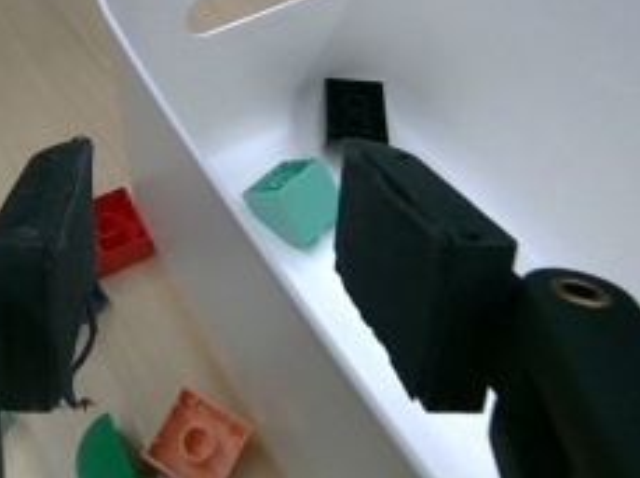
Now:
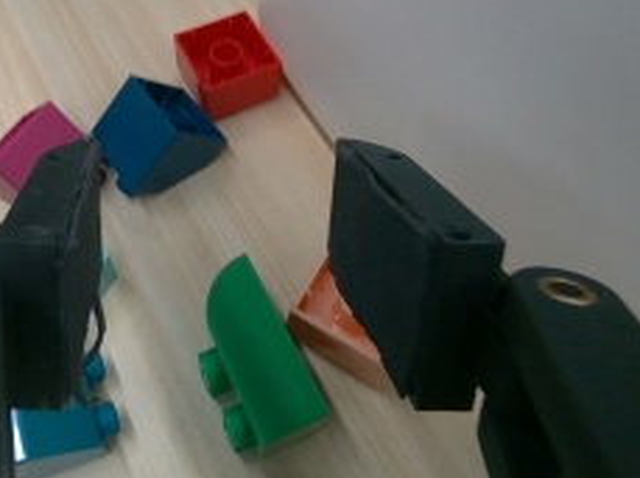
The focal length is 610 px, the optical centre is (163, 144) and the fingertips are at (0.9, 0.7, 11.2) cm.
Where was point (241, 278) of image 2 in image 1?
[102, 434]
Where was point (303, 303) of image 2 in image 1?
[152, 449]
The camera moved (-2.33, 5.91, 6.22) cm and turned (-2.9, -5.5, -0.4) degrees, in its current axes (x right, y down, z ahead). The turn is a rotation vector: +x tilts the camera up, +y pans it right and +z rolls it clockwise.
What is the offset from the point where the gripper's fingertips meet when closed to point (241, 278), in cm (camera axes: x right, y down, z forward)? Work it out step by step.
Same point in image 1: (102, 434)
Lens distortion: small
Without the rotation = (102, 434) rotated by (2.9, 5.5, 0.4) degrees = (160, 395)
Shift in y = 395 - 278 = 117 px
Pixels from centre = 395 - 144 = 251 px
Depth = (focal length * move down - pixels from centre * move ahead) / shift = (610 * 5.91 - 251 * 6.22) / 117 = (3605.1 - 1561.22) / 117 = 2043.88 / 117 = 17.5 cm
Right of the camera = (x - centre x) * depth / focal length = (241 - 163) * 17.5 / 610 = 2.2 cm
Down from the camera = (y - centre y) * depth / focal length = (278 - 144) * 17.5 / 610 = 3.8 cm
From the fingertips = (right, down, depth) - fingertips = (2.2, 3.8, 17.5) - (0.9, 0.7, 11.2) = (1.3, 3.1, 6.3) cm
Between the fingers? no
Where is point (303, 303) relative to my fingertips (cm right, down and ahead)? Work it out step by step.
Same point in image 1: (152, 449)
Lens distortion: small
Without the rotation = (152, 449) rotated by (2.9, 5.5, 0.4) degrees = (208, 412)
Shift in y = 412 - 303 = 109 px
Pixels from centre = 412 - 144 = 268 px
Depth = (focal length * move down - pixels from centre * move ahead) / shift = (610 * 5.91 - 268 * 6.22) / 109 = (3605.1 - 1666.96) / 109 = 1938.14 / 109 = 17.8 cm
Right of the camera = (x - centre x) * depth / focal length = (303 - 163) * 17.8 / 610 = 4.1 cm
Down from the camera = (y - centre y) * depth / focal length = (303 - 144) * 17.8 / 610 = 4.6 cm
From the fingertips = (right, down, depth) - fingertips = (4.1, 4.6, 17.8) - (0.9, 0.7, 11.2) = (3.2, 3.9, 6.6) cm
Between the fingers? no
